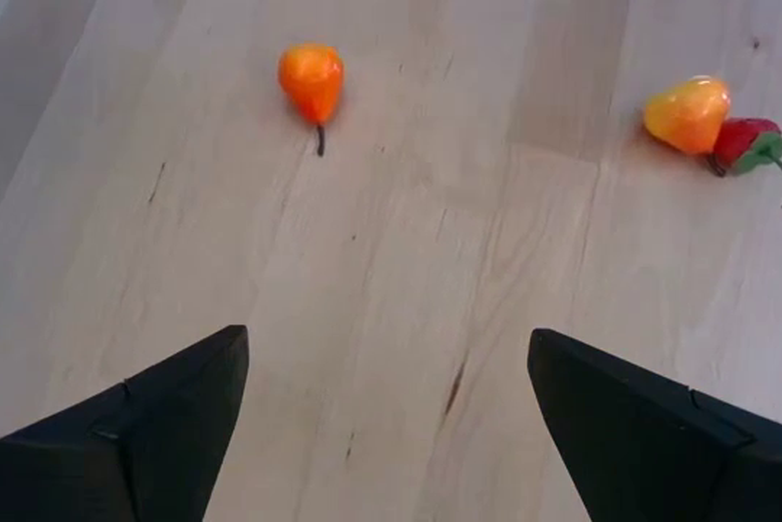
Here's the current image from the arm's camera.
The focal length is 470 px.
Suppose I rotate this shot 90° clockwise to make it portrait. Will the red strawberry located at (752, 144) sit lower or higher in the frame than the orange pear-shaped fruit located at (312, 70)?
lower
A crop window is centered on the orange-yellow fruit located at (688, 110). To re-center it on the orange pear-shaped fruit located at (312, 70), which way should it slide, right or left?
left
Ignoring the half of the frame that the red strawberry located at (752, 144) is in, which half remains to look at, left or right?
left
